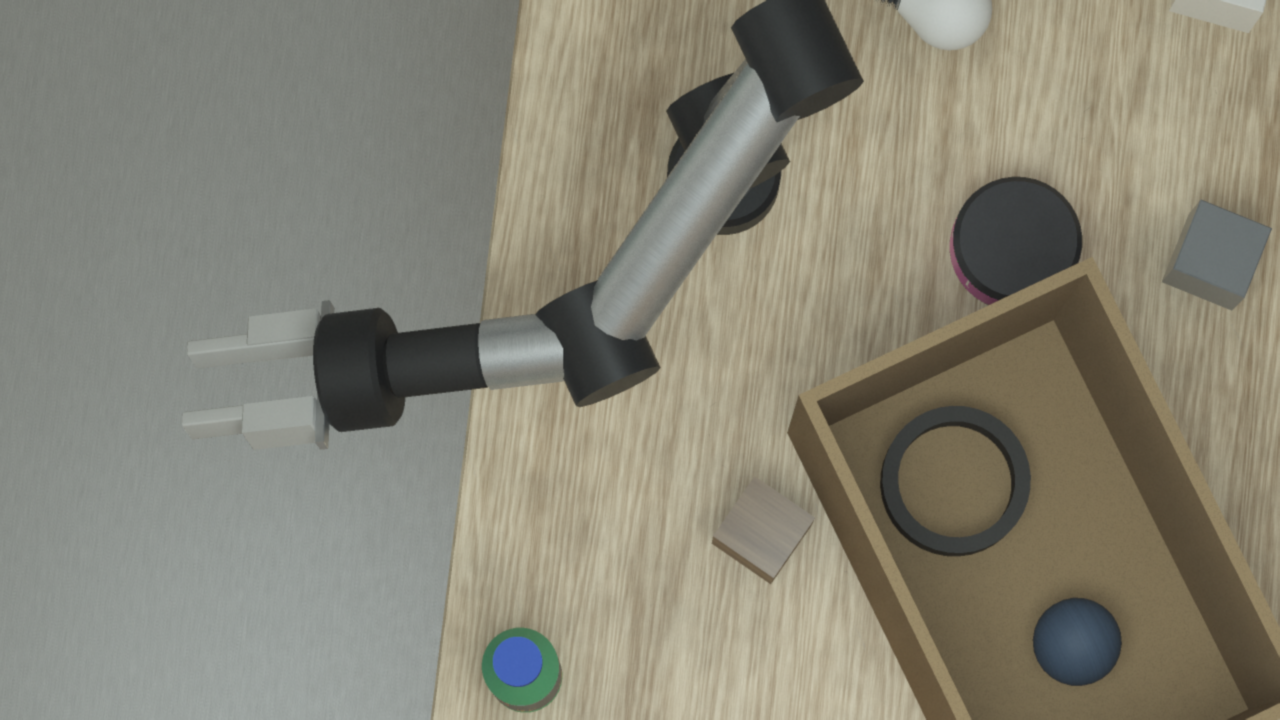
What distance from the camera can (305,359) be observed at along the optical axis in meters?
2.92

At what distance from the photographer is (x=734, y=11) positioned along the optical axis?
2.23 m

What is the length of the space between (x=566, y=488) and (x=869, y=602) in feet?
0.70

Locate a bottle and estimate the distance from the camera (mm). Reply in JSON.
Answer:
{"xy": [522, 670], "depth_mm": 2017}

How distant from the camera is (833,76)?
1.91m

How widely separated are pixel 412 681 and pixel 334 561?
126 millimetres

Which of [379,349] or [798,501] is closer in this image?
[379,349]

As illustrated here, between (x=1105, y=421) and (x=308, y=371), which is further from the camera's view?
(x=308, y=371)

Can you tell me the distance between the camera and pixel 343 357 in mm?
2032

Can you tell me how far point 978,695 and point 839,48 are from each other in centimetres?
47.1

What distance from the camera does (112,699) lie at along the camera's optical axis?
2.87m

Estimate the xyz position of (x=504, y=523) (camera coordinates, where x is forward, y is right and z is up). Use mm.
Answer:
(2172, -89, -107)

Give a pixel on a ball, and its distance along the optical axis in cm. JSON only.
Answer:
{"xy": [1077, 641], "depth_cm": 210.0}

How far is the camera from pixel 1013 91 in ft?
7.28

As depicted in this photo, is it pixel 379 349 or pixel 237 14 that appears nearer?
pixel 379 349

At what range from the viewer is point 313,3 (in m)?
2.97

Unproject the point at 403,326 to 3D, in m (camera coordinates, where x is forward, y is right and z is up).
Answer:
(2.925, -0.209, 0.030)

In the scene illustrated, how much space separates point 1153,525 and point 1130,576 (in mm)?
37

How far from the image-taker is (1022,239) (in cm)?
216.6
